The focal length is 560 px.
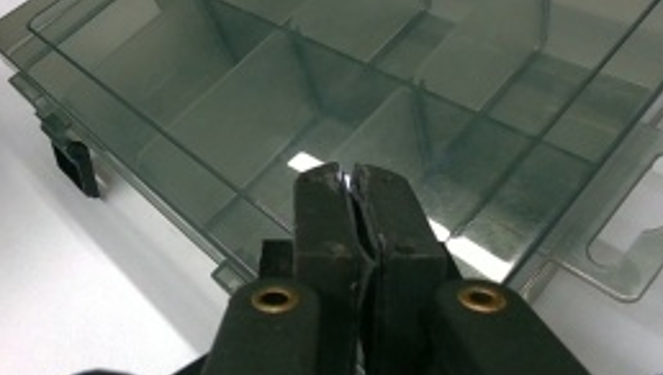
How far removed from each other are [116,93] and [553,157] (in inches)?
5.15

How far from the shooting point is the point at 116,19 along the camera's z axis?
224 millimetres

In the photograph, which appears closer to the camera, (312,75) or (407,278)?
(407,278)

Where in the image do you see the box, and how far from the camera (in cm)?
[371, 26], 20.3 cm

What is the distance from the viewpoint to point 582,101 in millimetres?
130

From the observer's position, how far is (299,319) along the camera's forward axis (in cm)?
6.7

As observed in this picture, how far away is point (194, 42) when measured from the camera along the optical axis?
20.5 centimetres

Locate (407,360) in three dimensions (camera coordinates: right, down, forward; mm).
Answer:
(11, 25, 80)

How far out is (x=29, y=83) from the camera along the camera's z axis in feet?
0.637

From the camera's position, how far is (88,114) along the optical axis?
17.2cm

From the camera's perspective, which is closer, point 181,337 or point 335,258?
point 335,258

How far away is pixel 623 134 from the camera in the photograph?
123 millimetres

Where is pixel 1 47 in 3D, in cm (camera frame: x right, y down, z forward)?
(-12.4, -5.3, 20.1)

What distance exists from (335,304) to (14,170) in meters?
0.203

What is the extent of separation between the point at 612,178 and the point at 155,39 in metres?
0.151

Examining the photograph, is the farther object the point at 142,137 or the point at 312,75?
the point at 312,75

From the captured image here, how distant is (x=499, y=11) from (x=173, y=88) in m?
0.116

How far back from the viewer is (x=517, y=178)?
0.122m
